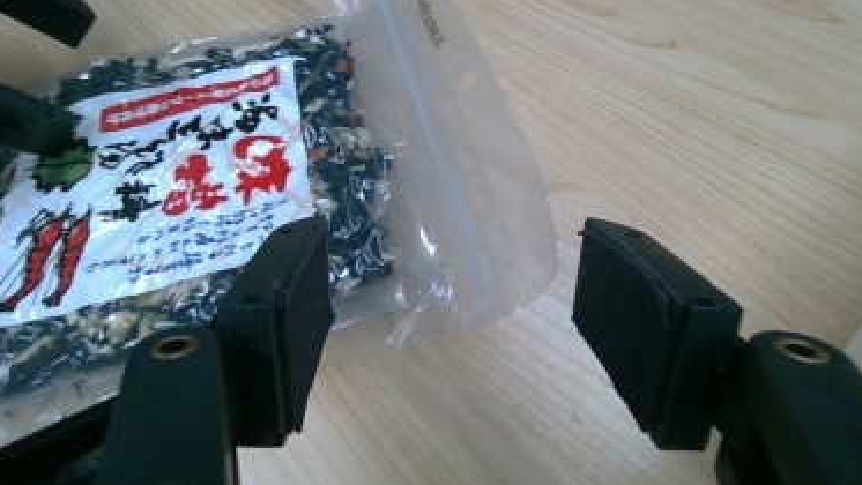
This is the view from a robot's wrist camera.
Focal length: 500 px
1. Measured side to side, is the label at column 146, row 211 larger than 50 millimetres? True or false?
true
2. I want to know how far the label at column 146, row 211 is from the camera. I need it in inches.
7.2 inches
